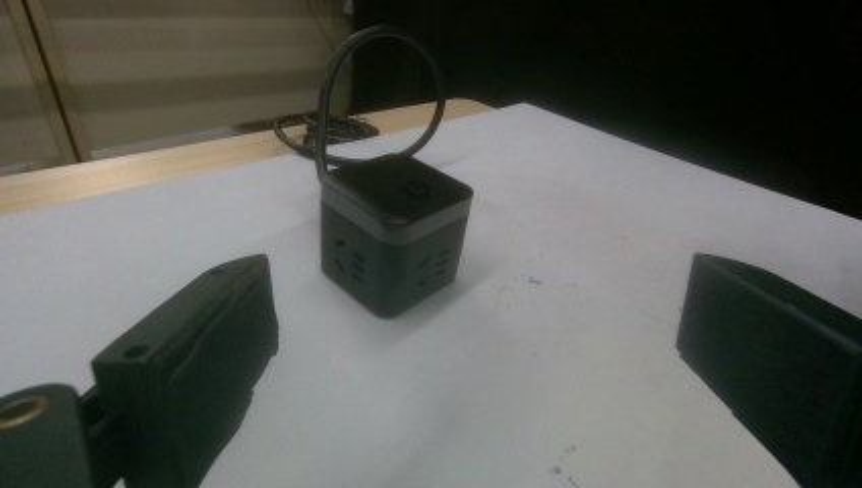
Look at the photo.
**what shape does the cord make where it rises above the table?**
it makes a big rounded loop.

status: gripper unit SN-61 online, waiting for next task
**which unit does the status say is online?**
the status says unit SN-61 is online.

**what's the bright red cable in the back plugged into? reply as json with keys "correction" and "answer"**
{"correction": "the cable is black, not bright red", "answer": "it loops up from the power strip on the table, but no plugged-in end is clear"}

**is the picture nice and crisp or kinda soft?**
it's kinda soft and grainy, with dim lighting.

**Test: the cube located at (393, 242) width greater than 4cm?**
yes

